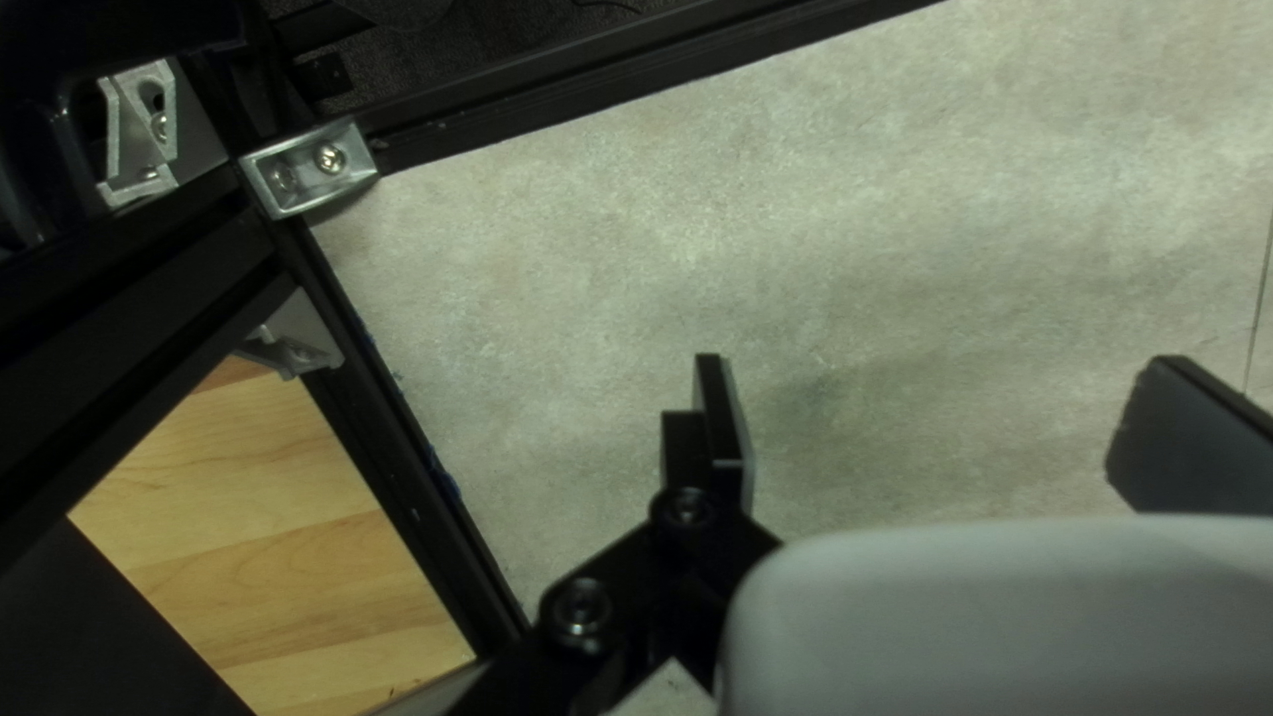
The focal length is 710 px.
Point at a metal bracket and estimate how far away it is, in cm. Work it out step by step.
Pixel: (312, 166)
Opposite edges: (254, 191), (367, 144)
Apparent size = √((367 - 254)² + (191 - 144)²) = 122 px
Actual size ≈ 3.5 cm
Distance = focal length · actual size / apparent size = 710 · 3.5 / 122 = 20.4 cm
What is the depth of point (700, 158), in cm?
22.2
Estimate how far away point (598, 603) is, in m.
0.096
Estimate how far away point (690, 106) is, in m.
0.214
